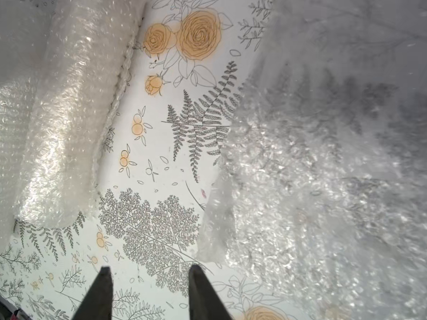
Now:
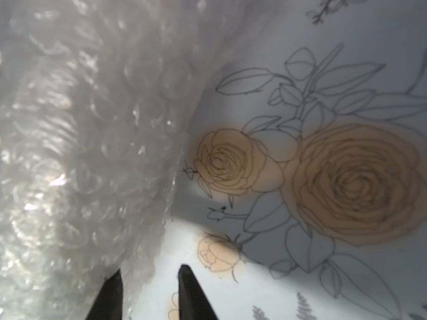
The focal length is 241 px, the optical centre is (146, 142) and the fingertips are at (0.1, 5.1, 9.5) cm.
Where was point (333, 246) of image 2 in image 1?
[194, 63]
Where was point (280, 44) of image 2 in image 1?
out of view
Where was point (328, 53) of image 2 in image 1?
out of view
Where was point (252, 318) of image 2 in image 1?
[167, 111]
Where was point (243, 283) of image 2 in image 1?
[163, 94]
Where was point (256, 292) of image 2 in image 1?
[168, 97]
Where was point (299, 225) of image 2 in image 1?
[182, 58]
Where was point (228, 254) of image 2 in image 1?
[157, 82]
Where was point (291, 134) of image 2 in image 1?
[178, 20]
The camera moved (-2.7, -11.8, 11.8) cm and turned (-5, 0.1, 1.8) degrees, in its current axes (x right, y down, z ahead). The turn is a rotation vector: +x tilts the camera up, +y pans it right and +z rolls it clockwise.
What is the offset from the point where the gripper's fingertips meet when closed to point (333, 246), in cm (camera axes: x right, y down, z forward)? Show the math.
Same point in image 1: (194, 63)
Lens distortion: small, but non-square pixels can throw off triangulation
Depth ≈ 8.5 cm
Right of the camera ≈ 6.6 cm
Down from the camera ≈ 3.4 cm
Offset = (right, down, depth) − fingertips = (6.6, 3.4, 8.5) − (0.1, 5.1, 9.5) = (6.5, -1.7, -1.0) cm
Is that point where the fingertips would close? no
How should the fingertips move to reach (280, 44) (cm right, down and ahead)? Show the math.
Same point in image 1: out of view, so can't triangulate
Depth ≈ 8.3 cm
Right of the camera ≈ 4.6 cm
Down from the camera ≈ -3.2 cm
Offset = (right, down, depth) − fingertips = (4.6, -3.2, 8.3) − (0.1, 5.1, 9.5) = (4.5, -8.3, -1.2) cm
Is that point where the fingertips would close? no
